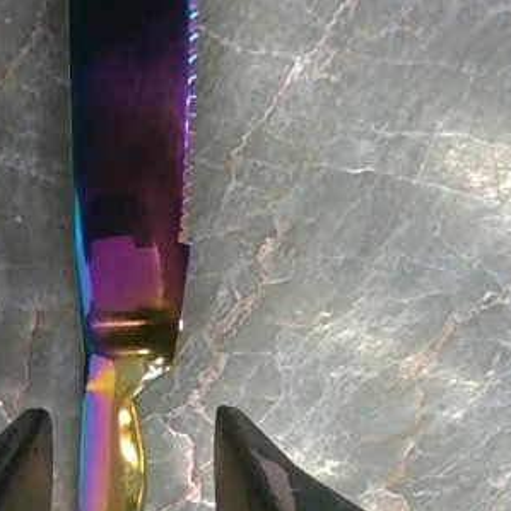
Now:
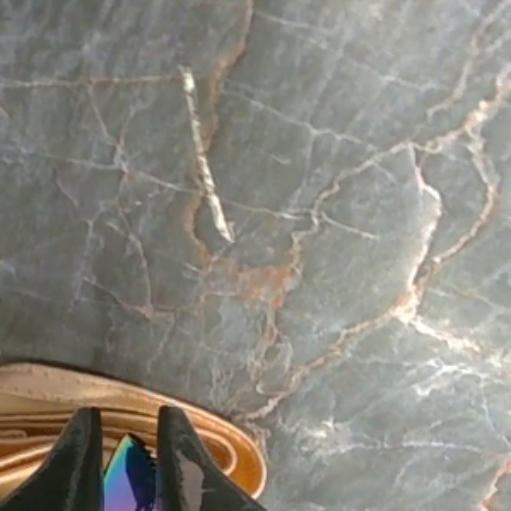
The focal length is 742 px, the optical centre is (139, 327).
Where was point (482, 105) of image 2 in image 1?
[195, 391]
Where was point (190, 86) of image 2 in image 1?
[0, 404]
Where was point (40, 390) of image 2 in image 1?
out of view
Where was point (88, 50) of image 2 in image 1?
out of view
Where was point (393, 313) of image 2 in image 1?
[186, 498]
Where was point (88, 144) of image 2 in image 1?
out of view
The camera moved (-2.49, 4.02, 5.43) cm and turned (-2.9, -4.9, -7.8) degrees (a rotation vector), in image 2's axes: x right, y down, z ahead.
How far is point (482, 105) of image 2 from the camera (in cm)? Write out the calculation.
In image 1: (195, 391)
Lens distortion: small
Without the rotation = (195, 391) rotated by (2.9, 4.9, 7.8) degrees = (252, 365)
Disparity in y = 365 - 105 = 260 px
Pixels from centre = 365 - 327 = 38 px
Depth = (focal length * move down - pixels from centre * move ahead) / disparity = (742 * 4.02 - 38 * 5.43) / 260 = (2982.84 - 206.34) / 260 = 2776.5 / 260 = 10.7 cm
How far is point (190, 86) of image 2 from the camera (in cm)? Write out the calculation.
In image 1: (0, 404)
Lens distortion: small
Without the rotation = (0, 404) rotated by (2.9, 4.9, 7.8) degrees = (59, 351)
Disparity in y = 351 - 86 = 265 px
Pixels from centre = 351 - 327 = 24 px
Depth = (focal length * move down - pixels from centre * move ahead) / disparity = (742 * 4.02 - 24 * 5.43) / 265 = (2982.84 - 130.32) / 265 = 2852.52 / 265 = 10.8 cm
